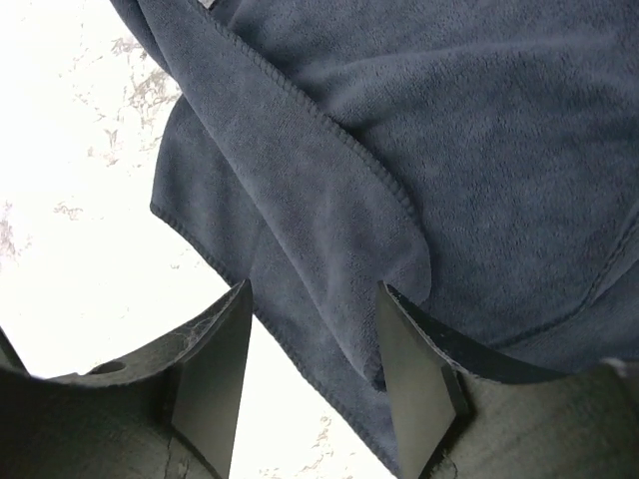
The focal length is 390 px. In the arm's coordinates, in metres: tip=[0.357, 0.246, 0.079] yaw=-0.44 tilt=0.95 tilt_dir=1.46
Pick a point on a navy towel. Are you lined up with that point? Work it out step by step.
Navy towel: at (440, 149)
Going straight down, the gripper lands at: (355, 283)
Error right in the image ≈ 0.040 m
Error up in the image ≈ 0.066 m
Image right, in the arm's axes = (cos(yaw), sin(yaw)) = (cos(-0.44), sin(-0.44)) = (0.905, -0.426)
Image up, in the arm's axes = (-sin(yaw), cos(yaw)) = (0.426, 0.905)
Move = error right × image right + error up × image up = 0.040 × (0.905, -0.426) + 0.066 × (0.426, 0.905) = (0.064, 0.043) m
New position = tip + move = (0.357, 0.246) + (0.064, 0.043) = (0.421, 0.289) m
Distance to move = √(0.064² + 0.043²) = 0.077 m
Lined up (within 0.02 m)? 0.077 ≥ 0.02, so no
